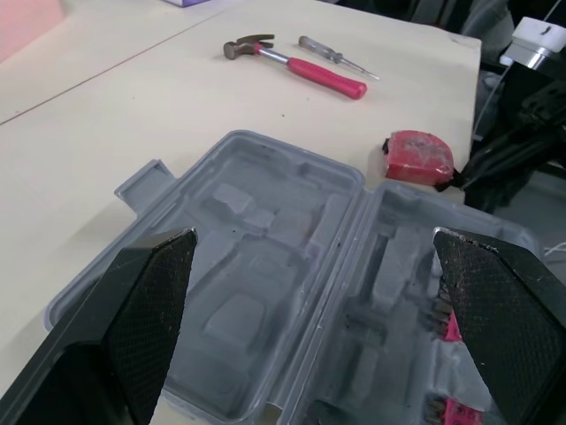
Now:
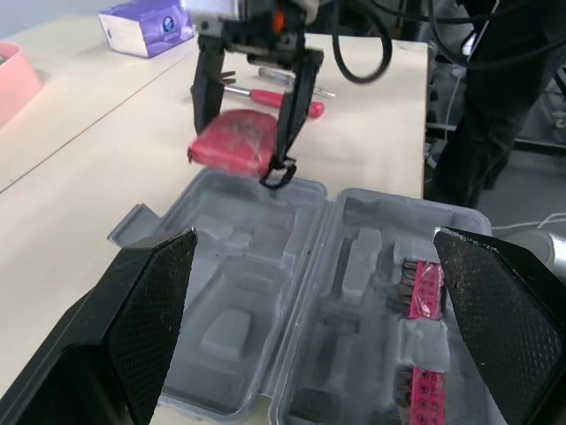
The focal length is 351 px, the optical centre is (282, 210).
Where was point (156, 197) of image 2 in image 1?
[176, 153]
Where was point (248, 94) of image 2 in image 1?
[285, 61]
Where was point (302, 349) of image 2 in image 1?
[321, 356]
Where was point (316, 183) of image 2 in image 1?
[353, 169]
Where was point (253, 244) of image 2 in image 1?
[276, 226]
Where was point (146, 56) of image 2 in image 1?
[180, 4]
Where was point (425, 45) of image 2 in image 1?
[478, 41]
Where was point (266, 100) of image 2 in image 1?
[304, 71]
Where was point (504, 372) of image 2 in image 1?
on the gripper
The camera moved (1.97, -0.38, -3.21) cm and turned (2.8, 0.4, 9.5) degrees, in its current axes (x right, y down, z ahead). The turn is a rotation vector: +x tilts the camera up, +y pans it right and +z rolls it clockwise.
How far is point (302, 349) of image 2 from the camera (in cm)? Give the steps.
Match in image 1: (321, 356)
Lens distortion: small
With the camera's turn undone = (321, 356) rotated by (-2.8, -0.4, -9.5) degrees = (345, 368)
Parallax in x = 345 - 302 = 43 px
Pixels from centre = 345 - 282 = 63 px
Depth = (focal length × move right - pixels from centre × move ahead) / parallax = (351 × 1.97 - 63 × (-3.21)) / 43 = (691.47 - (-202.23)) / 43 = 893.7 / 43 = 20.8 cm
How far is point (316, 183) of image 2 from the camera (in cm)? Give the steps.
Match in image 1: (353, 169)
Lens distortion: small
With the camera's turn undone = (353, 169) rotated by (-2.8, -0.4, -9.5) degrees = (344, 175)
Parallax in x = 344 - 316 = 28 px
Pixels from centre = 344 - 282 = 62 px
Depth = (focal length × move right - pixels from centre × move ahead) / parallax = (351 × 1.97 - 62 × (-3.21)) / 28 = (691.47 - (-199.02)) / 28 = 890.49 / 28 = 31.8 cm
